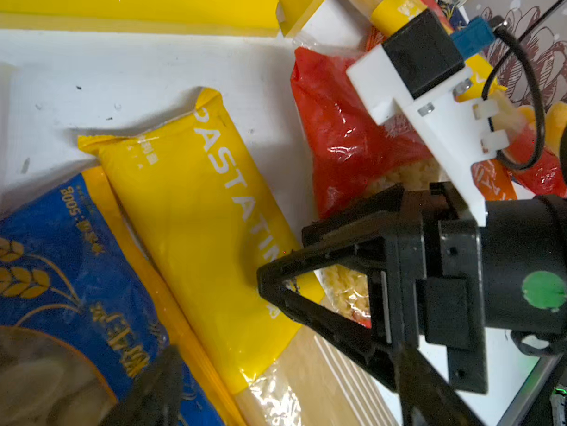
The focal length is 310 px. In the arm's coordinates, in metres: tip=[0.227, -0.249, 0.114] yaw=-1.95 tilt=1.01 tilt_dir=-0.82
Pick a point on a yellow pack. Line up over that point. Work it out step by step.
Yellow pack: at (189, 184)
Spot straight below the gripper: (200, 343)
Offset right in the picture ≈ -0.014 m
Offset up in the picture ≈ 0.076 m
Picture right, in the arm's axes = (cos(yaw), sin(yaw)) = (cos(-1.95), sin(-1.95)) = (-0.370, -0.929)
Picture up, in the arm's axes = (-sin(yaw), cos(yaw)) = (0.929, -0.370)
Move = offset right × picture right + offset up × picture up = -0.014 × (-0.370, -0.929) + 0.076 × (0.929, -0.370) = (0.076, -0.015) m
New position = tip + move = (0.227, -0.249) + (0.076, -0.015) = (0.303, -0.264) m
Length of the move = √(0.076² + (-0.015)²) = 0.077 m
Lined up already (within 0.02 m)? 0.077 ≥ 0.02, so no
